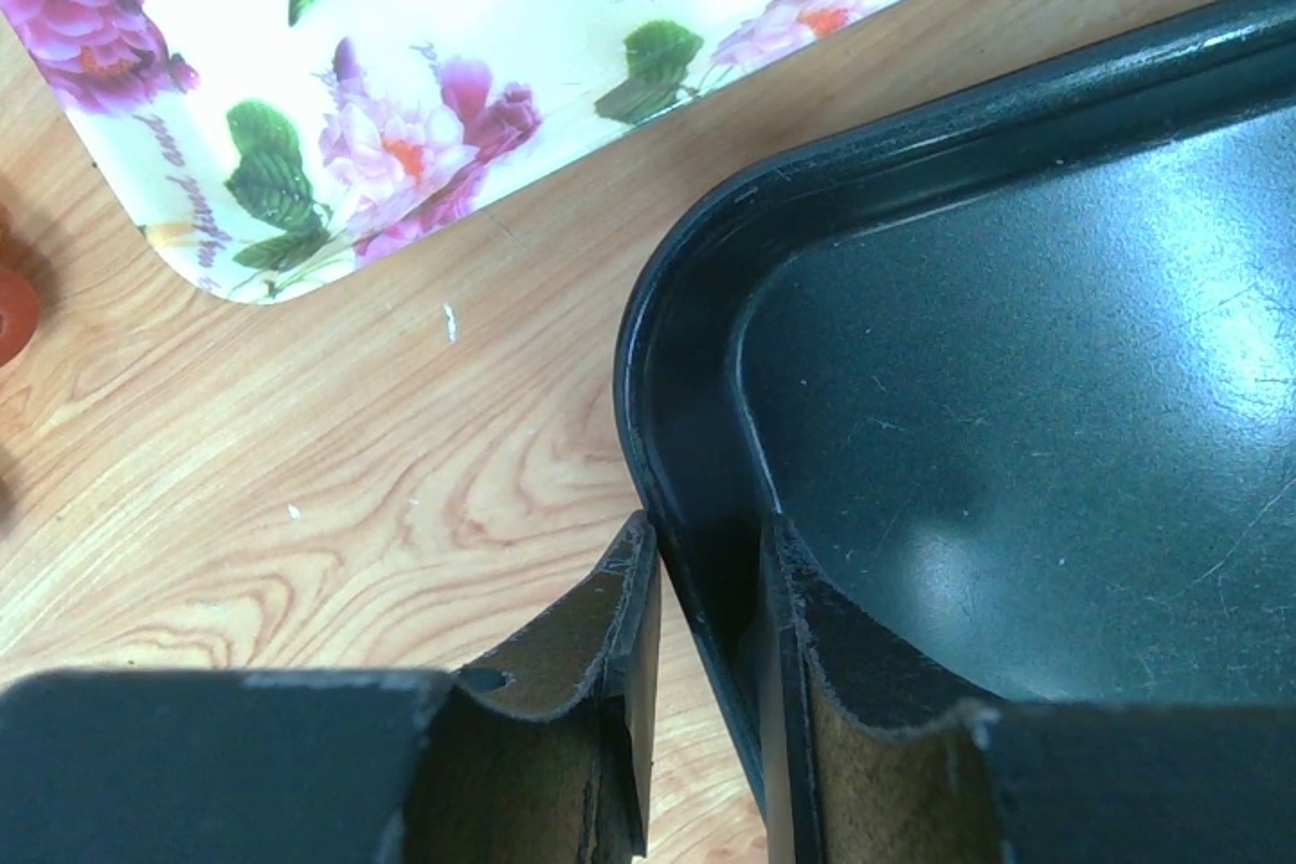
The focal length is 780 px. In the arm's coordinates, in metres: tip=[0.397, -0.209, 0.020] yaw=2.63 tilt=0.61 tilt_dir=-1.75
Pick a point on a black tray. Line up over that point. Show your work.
Black tray: pixel (1041, 359)
Spot straight below the gripper: (712, 529)
Offset right in the picture ≈ 0.056 m
Offset up in the picture ≈ 0.036 m
Picture right, in the arm's axes = (cos(yaw), sin(yaw)) = (cos(2.63), sin(2.63)) = (-0.872, 0.490)
Picture up, in the arm's axes = (-sin(yaw), cos(yaw)) = (-0.490, -0.872)
Move = offset right × picture right + offset up × picture up = 0.056 × (-0.872, 0.490) + 0.036 × (-0.490, -0.872) = (-0.066, -0.004) m
Target = tip + move = (0.397, -0.209) + (-0.066, -0.004) = (0.331, -0.213) m
Distance to move = √((-0.066)² + (-0.004)²) = 0.066 m
Lined up before the move (within 0.02 m)? 0.066 ≥ 0.02, so no
